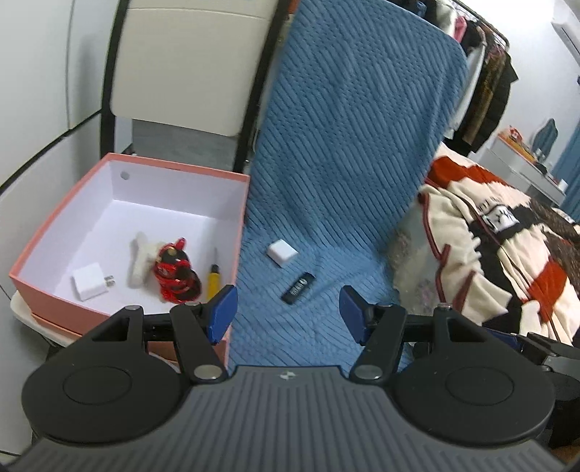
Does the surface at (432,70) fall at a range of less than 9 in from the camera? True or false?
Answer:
False
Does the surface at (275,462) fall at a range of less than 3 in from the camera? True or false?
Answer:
True
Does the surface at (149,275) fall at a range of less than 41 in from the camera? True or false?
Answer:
True
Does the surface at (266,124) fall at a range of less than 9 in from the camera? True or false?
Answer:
False
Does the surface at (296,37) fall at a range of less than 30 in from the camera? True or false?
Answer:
True
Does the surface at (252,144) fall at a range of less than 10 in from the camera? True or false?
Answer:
False
